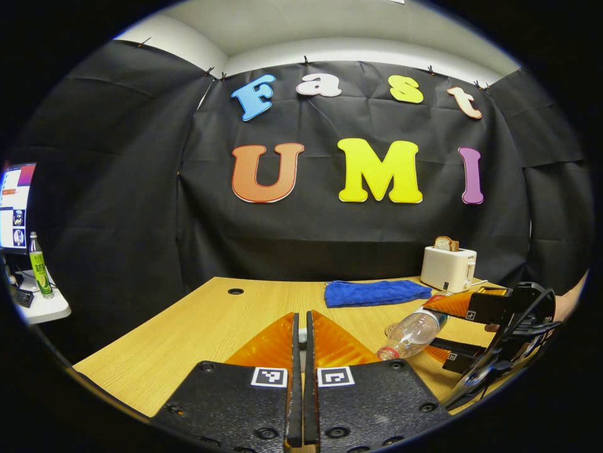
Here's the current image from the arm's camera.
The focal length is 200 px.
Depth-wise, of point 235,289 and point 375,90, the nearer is point 235,289.
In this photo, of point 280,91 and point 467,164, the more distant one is point 280,91.
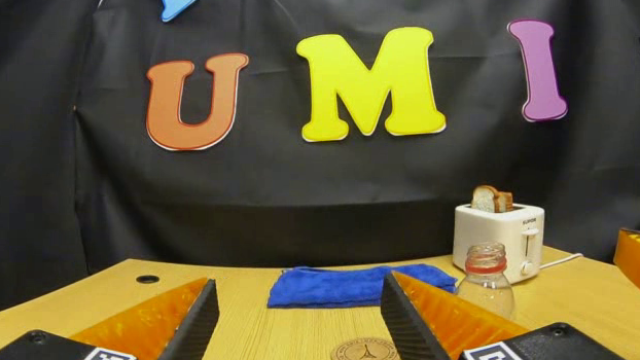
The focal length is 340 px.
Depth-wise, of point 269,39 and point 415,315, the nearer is point 415,315.
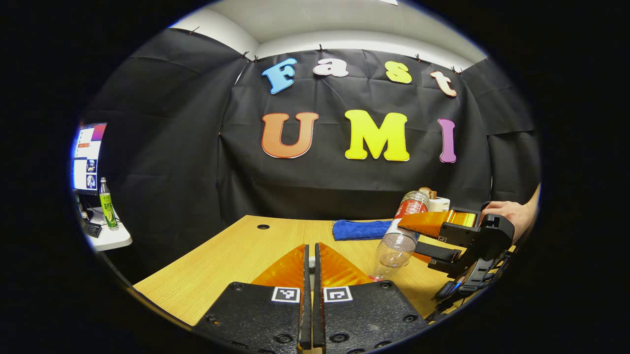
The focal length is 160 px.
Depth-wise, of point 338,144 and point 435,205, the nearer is point 435,205.
